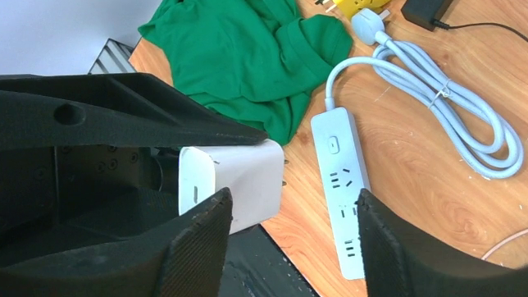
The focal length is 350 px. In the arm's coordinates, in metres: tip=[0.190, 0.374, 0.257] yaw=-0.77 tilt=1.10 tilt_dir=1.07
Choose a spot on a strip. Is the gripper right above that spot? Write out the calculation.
Strip: at (341, 193)
Where the gripper would land: (409, 204)
Gap right in the image: about -0.062 m
Gap up in the image: about 0.012 m
Image right, in the arm's axes = (cos(yaw), sin(yaw)) = (cos(-0.77), sin(-0.77)) = (0.718, -0.696)
Image up, in the arm's axes = (-sin(yaw), cos(yaw)) = (0.696, 0.718)
Move = gap right * image right + gap up * image up = -0.062 * (0.718, -0.696) + 0.012 * (0.696, 0.718) = (-0.036, 0.052) m
Target = tip + move = (0.190, 0.374) + (-0.036, 0.052) = (0.154, 0.426) m
Length of the move = sqrt((-0.036)^2 + 0.052^2) = 0.063 m
Lined up (within 0.02 m)? 0.063 >= 0.02, so no
